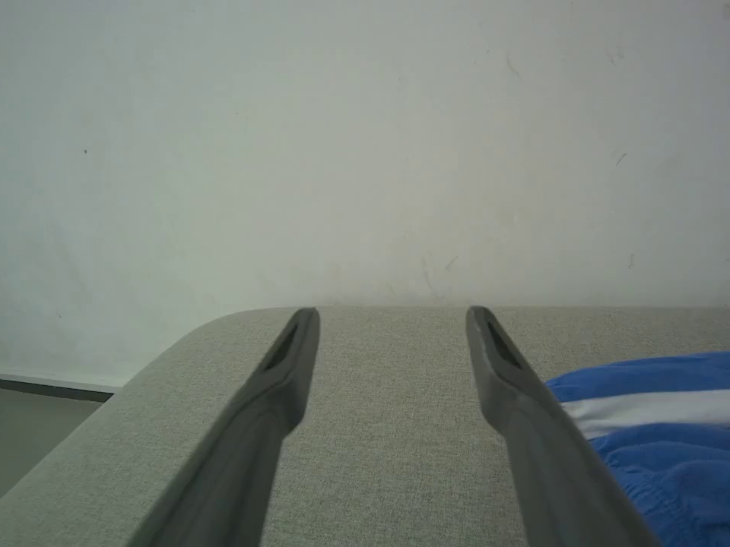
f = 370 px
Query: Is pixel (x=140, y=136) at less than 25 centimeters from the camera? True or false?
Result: false
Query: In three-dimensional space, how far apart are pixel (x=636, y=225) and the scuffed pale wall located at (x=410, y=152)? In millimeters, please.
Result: ~280 millimeters
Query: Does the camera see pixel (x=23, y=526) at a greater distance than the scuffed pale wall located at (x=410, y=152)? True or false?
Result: false
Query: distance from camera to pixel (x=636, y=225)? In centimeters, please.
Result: Looks like 40.1 centimeters.
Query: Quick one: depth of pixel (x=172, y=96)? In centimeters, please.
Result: The camera is 47.4 centimeters from pixel (x=172, y=96).
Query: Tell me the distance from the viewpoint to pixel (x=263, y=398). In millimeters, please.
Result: Around 77 millimeters.
